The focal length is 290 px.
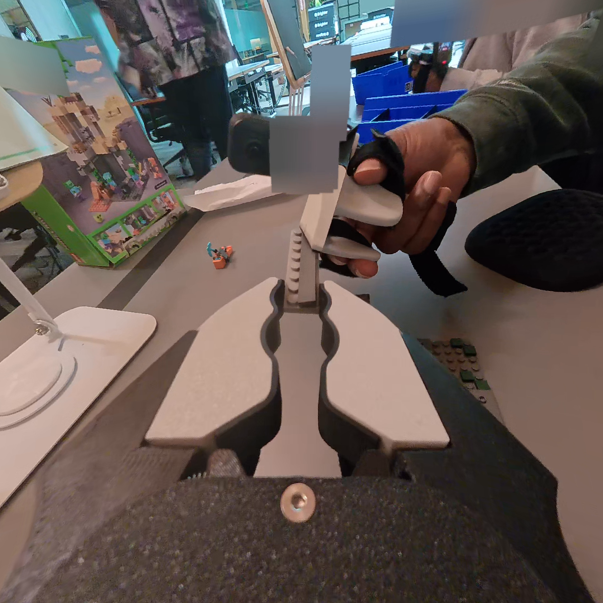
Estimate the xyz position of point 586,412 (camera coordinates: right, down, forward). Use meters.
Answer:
(0.187, 0.073, 0.188)

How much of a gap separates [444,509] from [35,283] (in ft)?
8.929

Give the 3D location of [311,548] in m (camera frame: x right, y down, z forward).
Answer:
(0.001, 0.038, 0.044)

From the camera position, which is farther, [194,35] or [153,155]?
[194,35]

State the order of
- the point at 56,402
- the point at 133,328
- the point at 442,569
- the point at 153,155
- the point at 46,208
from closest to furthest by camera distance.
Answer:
1. the point at 442,569
2. the point at 56,402
3. the point at 133,328
4. the point at 46,208
5. the point at 153,155

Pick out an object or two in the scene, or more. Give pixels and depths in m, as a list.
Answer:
- grey table (558, 404): 0.194 m
- dark studded baseplate (462, 363): 0.227 m

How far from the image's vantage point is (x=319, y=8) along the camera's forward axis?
191.75 inches

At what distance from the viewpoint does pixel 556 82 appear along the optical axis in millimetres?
237

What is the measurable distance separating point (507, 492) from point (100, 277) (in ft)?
1.748

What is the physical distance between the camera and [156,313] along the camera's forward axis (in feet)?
1.156

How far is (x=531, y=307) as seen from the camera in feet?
0.848

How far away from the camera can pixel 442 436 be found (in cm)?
6.4

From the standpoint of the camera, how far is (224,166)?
3.036 feet

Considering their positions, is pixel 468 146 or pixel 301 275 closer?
pixel 301 275

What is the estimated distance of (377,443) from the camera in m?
0.063

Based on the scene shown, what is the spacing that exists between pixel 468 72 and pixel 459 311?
2.529 feet

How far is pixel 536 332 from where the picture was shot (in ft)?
0.782

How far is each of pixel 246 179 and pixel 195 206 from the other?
16.0 centimetres
